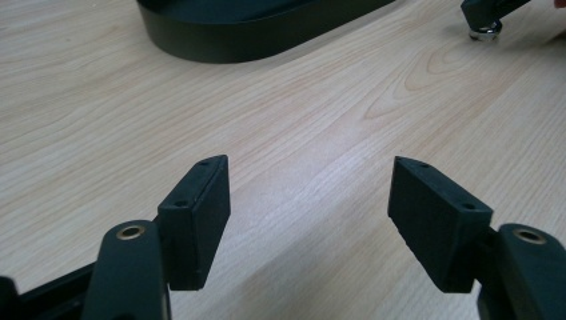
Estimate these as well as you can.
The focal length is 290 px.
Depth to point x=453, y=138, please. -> roughly 17.4 cm
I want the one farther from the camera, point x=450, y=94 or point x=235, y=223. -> point x=450, y=94
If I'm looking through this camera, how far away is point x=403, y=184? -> roughly 9.1 cm
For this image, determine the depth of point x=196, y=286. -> roughly 7.3 cm
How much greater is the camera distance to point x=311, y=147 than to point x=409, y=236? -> roughly 8.1 cm
